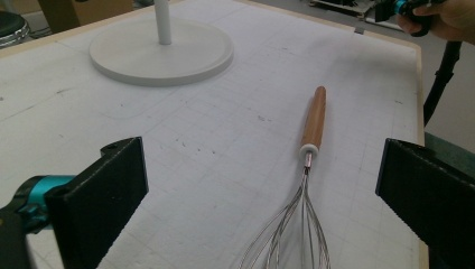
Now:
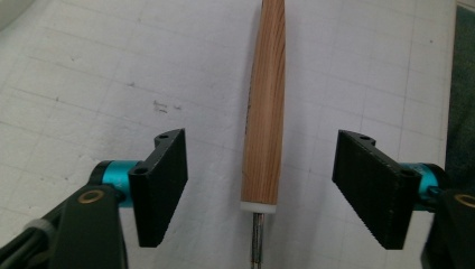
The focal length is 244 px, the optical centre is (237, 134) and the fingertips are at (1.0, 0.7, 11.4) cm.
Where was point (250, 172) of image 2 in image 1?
[307, 134]
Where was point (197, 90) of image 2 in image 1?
[280, 116]
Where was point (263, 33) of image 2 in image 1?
[316, 98]
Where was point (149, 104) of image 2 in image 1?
[256, 116]
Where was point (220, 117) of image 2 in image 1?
[289, 127]
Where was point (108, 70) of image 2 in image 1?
[239, 101]
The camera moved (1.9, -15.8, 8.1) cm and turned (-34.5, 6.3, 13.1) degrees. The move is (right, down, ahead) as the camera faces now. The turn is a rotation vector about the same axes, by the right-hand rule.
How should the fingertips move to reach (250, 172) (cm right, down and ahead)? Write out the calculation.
In image 1: (307, 134)
Lens distortion: small
Corrected for the turn = (307, 134) rotated by (34.5, -6.3, -13.1) degrees = (269, -48)
Disparity in y = -48 - 172 = -220 px
Pixels from centre = -48 - 134 = -182 px
Depth = (focal length × move down - pixels from centre × move ahead) / disparity = (244 × (-15.8) - (-182) × 8.1) / (-220) = (-3855.2 - (-1474.2)) / (-220) = -2381 / (-220) = 10.8 cm
Right of the camera = (x - centre x) × depth / focal length = (250 - 237) × 10.8 / 244 = 0.6 cm
Down from the camera = (y - centre y) × depth / focal length = (172 - 134) × 10.8 / 244 = 1.7 cm
Offset = (right, down, depth) - fingertips = (0.6, 1.7, 10.8) - (1.0, 0.7, 11.4) = (-0.4, 1.0, -0.6) cm
Between the fingers? yes
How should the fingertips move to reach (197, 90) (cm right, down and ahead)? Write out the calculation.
In image 1: (280, 116)
Lens distortion: small
Corrected for the turn = (280, 116) rotated by (34.5, -6.3, -13.1) degrees = (233, -69)
Disparity in y = -69 - 90 = -159 px
Pixels from centre = -69 - 134 = -203 px
Depth = (focal length × move down - pixels from centre × move ahead) / disparity = (244 × (-15.8) - (-203) × 8.1) / (-159) = (-3855.2 - (-1644.3)) / (-159) = -2210.9 / (-159) = 13.9 cm
Right of the camera = (x - centre x) × depth / focal length = (197 - 237) × 13.9 / 244 = -2.3 cm
Down from the camera = (y - centre y) × depth / focal length = (90 - 134) × 13.9 / 244 = -2.5 cm
Offset = (right, down, depth) - fingertips = (-2.3, -2.5, 13.9) - (1.0, 0.7, 11.4) = (-3.3, -3.2, 2.5) cm
Between the fingers? no
